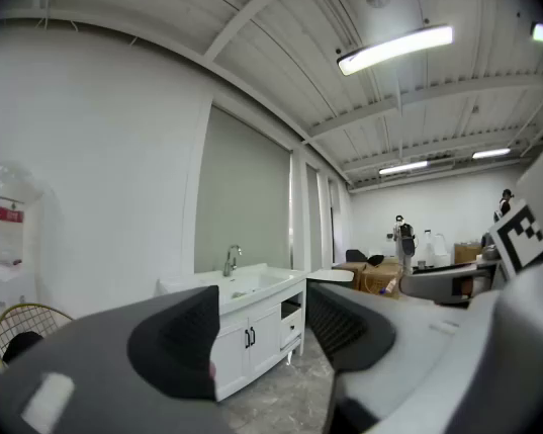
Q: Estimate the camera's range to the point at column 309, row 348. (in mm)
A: The camera is 1260 millimetres from the point at column 309, row 348.
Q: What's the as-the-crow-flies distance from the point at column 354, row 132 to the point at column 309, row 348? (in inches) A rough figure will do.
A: 128 inches or so.
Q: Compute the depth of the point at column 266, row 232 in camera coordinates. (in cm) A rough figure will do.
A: That's 183 centimetres.
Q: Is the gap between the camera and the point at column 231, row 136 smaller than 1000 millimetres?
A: No.
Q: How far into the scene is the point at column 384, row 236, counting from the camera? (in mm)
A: Depth: 4026 millimetres.
